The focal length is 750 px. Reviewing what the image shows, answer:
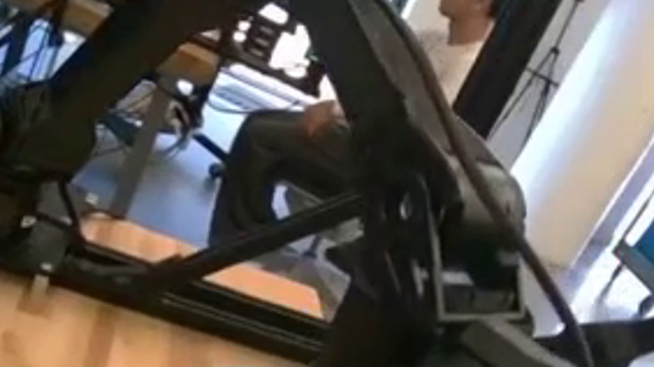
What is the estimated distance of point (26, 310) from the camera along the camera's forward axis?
0.658 metres

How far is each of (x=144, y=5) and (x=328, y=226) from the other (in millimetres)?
269

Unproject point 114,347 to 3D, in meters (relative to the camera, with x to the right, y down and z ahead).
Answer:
(-0.189, 0.146, 0.662)

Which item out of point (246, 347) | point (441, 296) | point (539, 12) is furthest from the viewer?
point (246, 347)

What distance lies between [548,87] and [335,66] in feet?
15.098

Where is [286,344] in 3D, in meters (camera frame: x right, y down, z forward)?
(-0.042, 0.168, 0.772)

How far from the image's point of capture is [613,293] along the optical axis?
4.392 meters

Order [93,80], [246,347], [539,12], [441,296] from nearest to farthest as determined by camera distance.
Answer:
[441,296], [93,80], [539,12], [246,347]

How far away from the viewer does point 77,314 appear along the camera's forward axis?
2.243 ft

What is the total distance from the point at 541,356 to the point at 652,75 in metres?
4.521

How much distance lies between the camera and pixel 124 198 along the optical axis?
86.32 inches

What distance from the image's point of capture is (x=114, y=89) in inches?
23.90

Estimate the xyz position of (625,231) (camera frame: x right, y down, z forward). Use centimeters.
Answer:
(190.4, 30.5, 473.4)

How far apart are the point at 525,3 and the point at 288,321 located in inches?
15.74

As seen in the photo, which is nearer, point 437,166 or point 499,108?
point 437,166

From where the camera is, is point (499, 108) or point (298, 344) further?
point (298, 344)

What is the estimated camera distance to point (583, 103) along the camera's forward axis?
458.2 centimetres

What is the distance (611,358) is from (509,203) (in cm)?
49.7

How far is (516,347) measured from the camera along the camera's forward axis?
32.1 centimetres

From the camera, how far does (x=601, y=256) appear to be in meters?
4.754

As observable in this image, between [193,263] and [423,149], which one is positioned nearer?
[423,149]

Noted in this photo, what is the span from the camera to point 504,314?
0.359m

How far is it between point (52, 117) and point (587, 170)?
4.331 m
